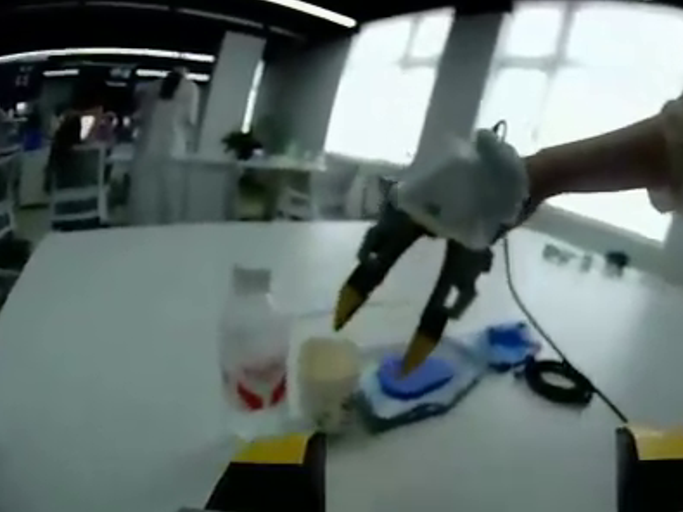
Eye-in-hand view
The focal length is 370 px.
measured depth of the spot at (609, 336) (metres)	0.624
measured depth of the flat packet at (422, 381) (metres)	0.427
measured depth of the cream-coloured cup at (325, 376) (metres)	0.317
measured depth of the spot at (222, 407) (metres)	0.361
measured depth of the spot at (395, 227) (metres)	0.289
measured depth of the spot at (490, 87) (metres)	2.702
